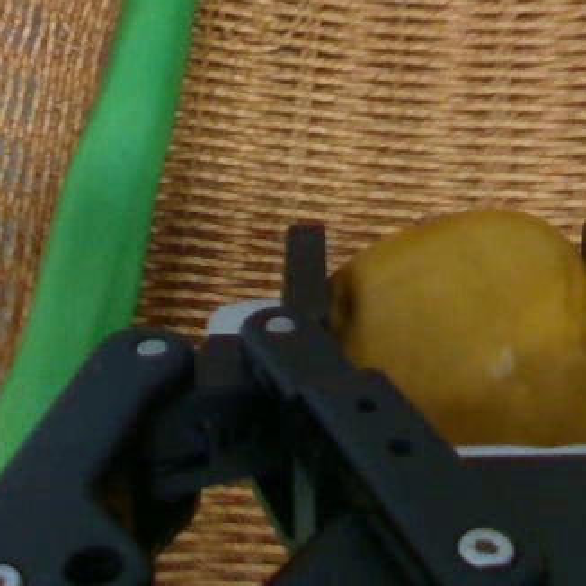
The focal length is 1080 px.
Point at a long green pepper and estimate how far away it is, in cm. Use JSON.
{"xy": [87, 293], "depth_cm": 29.8}
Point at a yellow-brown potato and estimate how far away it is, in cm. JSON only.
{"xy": [470, 306], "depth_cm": 16.5}
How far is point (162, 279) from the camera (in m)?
0.329
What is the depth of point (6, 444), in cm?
28.4
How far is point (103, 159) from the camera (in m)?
0.309
